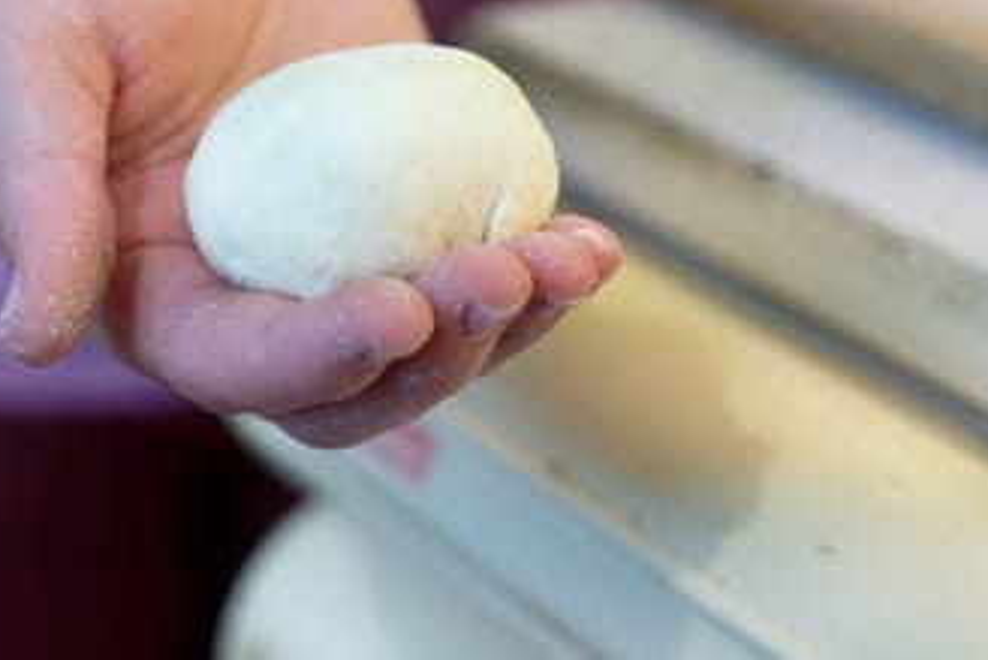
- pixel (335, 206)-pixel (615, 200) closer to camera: Pixel (335, 206)
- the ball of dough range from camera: 0.521 m
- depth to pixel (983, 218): 0.567 m
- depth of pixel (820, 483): 0.536 m
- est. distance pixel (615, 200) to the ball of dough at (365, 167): 0.097 m
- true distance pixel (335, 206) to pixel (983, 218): 0.124 m
